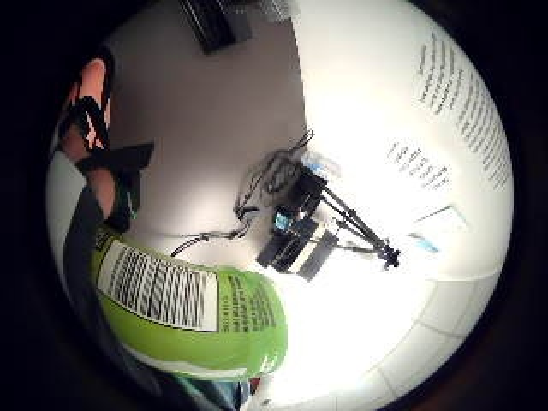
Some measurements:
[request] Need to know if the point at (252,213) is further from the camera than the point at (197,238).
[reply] yes
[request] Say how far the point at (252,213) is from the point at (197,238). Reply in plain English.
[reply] As the crow flies, the point at (252,213) to the point at (197,238) is 8.1 in.
